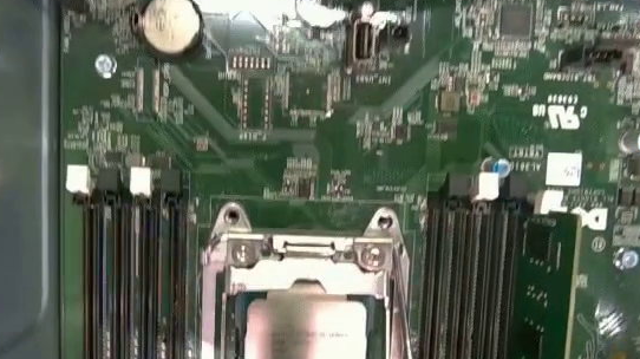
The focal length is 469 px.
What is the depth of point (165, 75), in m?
0.169
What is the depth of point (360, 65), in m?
0.169
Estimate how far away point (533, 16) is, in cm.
17.0
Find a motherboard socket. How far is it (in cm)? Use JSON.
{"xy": [305, 255], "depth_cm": 16.9}
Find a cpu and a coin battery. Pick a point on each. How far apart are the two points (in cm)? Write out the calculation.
Cpu: at (307, 336), depth ≈ 16.9 cm
Coin battery: at (170, 26), depth ≈ 16.1 cm
Gap across the image ≈ 11.9 cm
Depth gap = 16.9 − 16.1 = 0.8 cm
Total distance = √(gap across the image² + depth gap²) = √(11.9² + 0.8²) = 11.9 cm
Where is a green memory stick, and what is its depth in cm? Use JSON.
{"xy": [537, 328], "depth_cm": 15.8}
